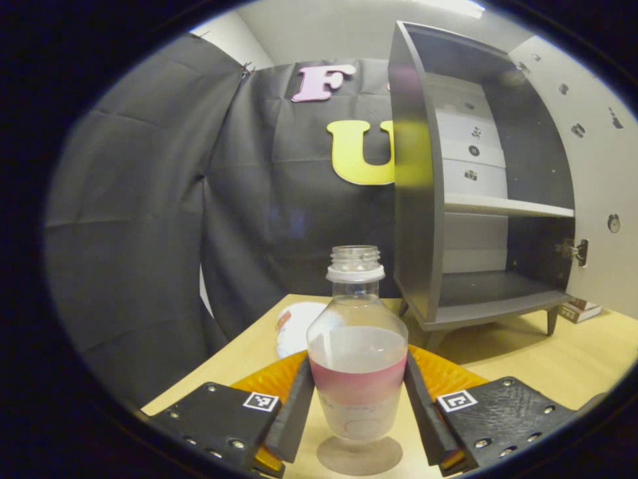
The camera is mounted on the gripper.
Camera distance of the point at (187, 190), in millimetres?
728

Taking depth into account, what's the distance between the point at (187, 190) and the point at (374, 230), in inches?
30.4

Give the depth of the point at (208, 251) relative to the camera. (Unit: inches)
34.2

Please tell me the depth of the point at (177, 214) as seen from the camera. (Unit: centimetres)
68.9

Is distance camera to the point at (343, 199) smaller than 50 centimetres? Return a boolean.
false

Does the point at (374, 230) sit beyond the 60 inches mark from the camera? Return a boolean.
false

